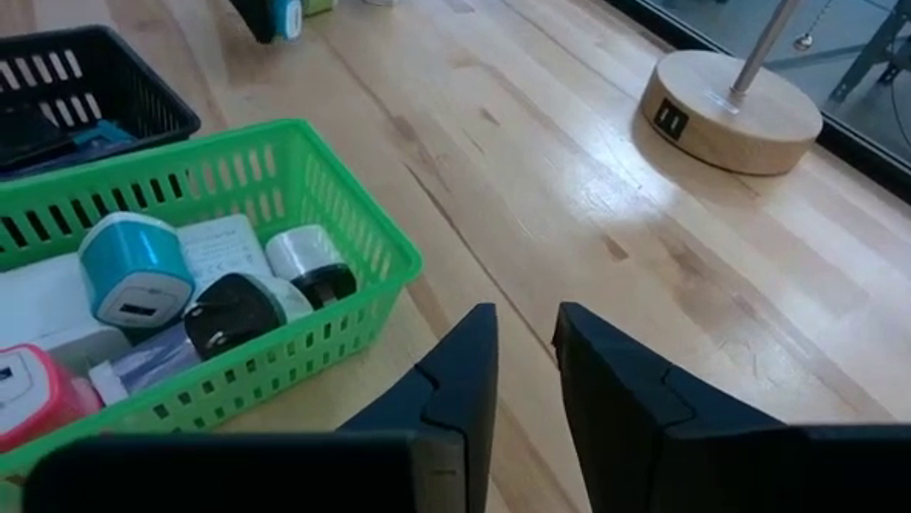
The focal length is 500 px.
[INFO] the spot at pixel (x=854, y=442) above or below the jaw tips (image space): below
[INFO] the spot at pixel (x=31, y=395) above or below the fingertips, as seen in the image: below
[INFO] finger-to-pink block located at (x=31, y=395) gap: 141 mm
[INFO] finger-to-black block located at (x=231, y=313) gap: 113 mm
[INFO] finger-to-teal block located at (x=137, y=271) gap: 151 mm
